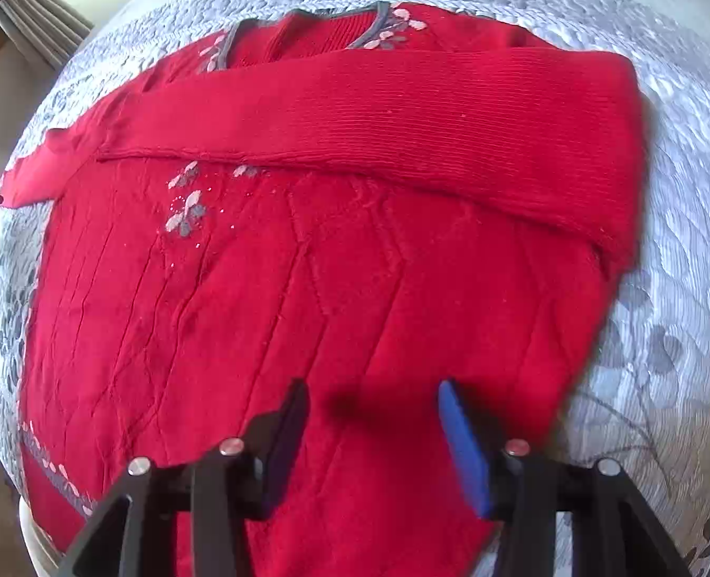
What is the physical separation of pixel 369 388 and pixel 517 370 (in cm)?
6.3

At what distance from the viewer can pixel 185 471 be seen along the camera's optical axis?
69 millimetres

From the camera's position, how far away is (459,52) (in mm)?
175

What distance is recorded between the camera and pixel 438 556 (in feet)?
0.336

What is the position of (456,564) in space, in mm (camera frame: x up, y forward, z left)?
(-121, 99, -43)

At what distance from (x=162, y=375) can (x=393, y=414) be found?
0.438 ft

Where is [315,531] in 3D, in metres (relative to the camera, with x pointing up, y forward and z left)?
(-0.111, 0.118, 0.020)

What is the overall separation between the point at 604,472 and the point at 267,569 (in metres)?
0.161

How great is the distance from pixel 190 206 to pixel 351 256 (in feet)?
0.389

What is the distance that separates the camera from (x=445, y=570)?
3.91 inches

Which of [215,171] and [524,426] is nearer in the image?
[524,426]

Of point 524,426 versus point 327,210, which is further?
point 327,210

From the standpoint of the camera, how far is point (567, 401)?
4.40 inches

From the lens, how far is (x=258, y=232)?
6.67 inches

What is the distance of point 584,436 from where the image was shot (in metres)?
0.104

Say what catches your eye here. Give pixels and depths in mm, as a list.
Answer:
- red knit sweater (319, 304): 149 mm

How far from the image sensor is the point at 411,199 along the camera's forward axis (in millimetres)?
152
